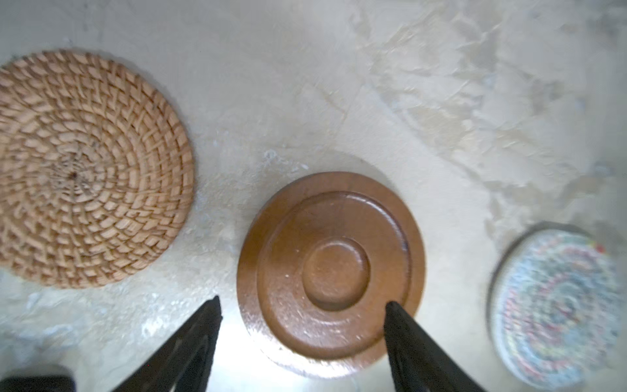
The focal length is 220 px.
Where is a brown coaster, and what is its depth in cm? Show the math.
Pixel: (331, 257)
Edge pixels: (267, 356), (390, 190)
Size in pixels = √((390 - 267)² + (356 - 190)²) = 207 px
True size ≈ 10.9 cm
Depth = focal length × true size / size in pixels = 220 × 10.9 / 207 = 11.6 cm
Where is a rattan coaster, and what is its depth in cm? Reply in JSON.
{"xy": [96, 161], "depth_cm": 10.8}
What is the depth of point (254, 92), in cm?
12.1
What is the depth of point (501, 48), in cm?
14.3
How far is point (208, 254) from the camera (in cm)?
12.2
